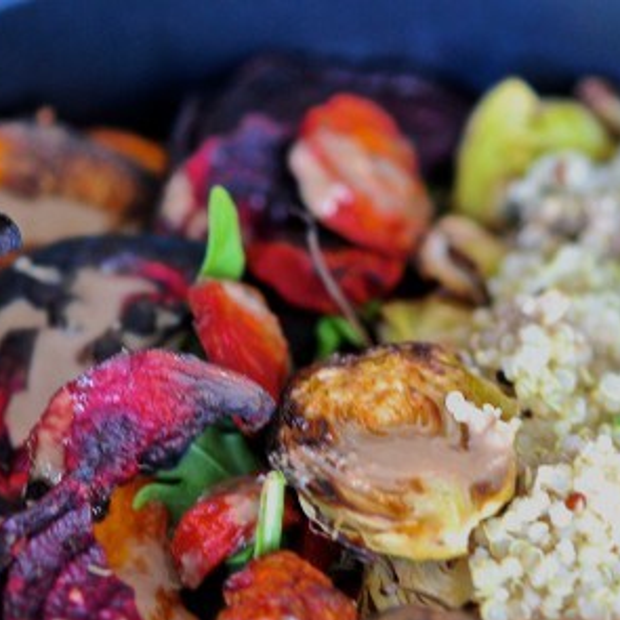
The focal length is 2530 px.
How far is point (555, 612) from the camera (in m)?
0.321
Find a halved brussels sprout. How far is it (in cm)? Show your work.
Pixel: (398, 450)
Endpoints: (280, 419), (513, 482)
Size in the image = sqrt((513 - 280)^2 + (482 - 419)^2) = 241 px
True size ≈ 3.2 cm
Distance = focal length * true size / size in the image = 2530 * 3.2 / 241 = 33.6 cm
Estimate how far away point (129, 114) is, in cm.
41.7
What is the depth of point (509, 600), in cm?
32.4
